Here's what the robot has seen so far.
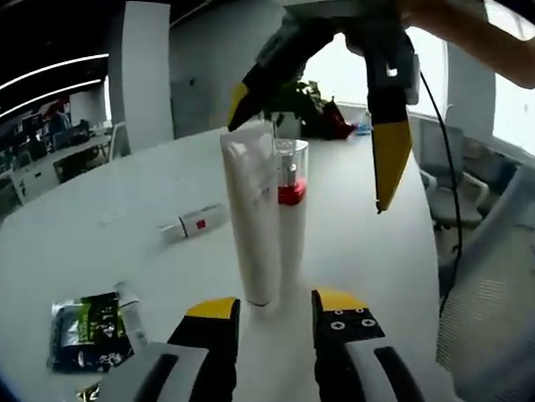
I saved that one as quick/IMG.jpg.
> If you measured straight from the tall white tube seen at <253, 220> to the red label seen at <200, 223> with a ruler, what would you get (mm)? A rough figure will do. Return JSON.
{"result_mm": 225}
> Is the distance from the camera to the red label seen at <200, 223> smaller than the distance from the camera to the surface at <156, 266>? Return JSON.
{"result": false}
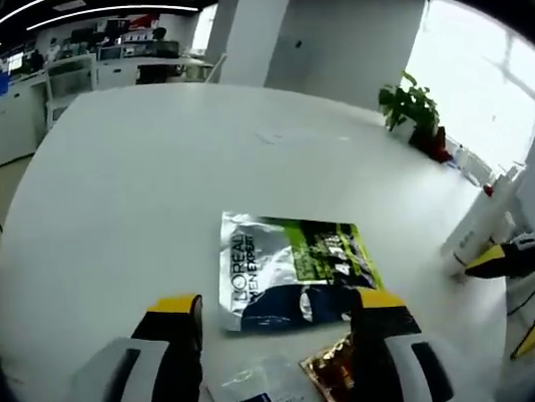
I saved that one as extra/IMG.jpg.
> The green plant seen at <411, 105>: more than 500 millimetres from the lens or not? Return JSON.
{"result": true}
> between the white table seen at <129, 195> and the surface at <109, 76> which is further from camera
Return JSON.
{"result": "surface at <109, 76>"}
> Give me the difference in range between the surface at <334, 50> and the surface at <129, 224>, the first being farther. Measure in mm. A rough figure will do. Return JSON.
{"result_mm": 2161}
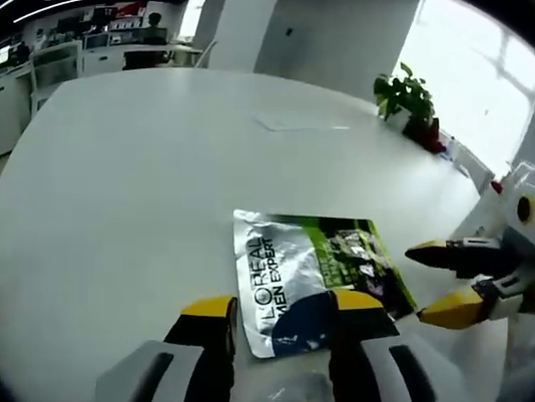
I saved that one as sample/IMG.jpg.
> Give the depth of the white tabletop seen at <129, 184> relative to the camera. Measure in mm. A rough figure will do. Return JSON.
{"result_mm": 168}
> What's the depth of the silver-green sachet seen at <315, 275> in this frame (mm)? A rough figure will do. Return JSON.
{"result_mm": 151}
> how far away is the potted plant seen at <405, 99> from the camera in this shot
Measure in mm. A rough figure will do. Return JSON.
{"result_mm": 758}
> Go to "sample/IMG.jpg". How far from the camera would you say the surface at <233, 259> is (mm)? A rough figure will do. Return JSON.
{"result_mm": 147}
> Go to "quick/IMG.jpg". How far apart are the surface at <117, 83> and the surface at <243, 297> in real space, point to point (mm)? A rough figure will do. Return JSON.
{"result_mm": 2995}
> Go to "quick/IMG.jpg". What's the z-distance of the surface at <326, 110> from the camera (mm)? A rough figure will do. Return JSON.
{"result_mm": 956}
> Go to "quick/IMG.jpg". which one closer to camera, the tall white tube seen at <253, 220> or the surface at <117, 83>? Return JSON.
{"result": "tall white tube seen at <253, 220>"}
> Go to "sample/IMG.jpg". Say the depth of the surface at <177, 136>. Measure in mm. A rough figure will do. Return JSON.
{"result_mm": 253}
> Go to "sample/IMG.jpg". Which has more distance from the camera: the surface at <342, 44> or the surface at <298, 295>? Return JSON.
{"result": "surface at <342, 44>"}
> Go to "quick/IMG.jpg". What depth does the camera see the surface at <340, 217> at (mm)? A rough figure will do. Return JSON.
{"result_mm": 374}
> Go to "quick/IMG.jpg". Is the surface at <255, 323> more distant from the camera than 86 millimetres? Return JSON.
{"result": true}
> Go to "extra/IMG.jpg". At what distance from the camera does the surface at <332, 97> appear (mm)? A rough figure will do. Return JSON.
{"result_mm": 2649}
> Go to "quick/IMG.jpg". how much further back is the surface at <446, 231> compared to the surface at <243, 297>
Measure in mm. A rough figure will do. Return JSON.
{"result_mm": 996}
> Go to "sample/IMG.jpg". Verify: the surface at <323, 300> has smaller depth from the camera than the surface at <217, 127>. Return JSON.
{"result": true}
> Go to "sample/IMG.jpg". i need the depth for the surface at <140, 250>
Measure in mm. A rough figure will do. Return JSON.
{"result_mm": 128}
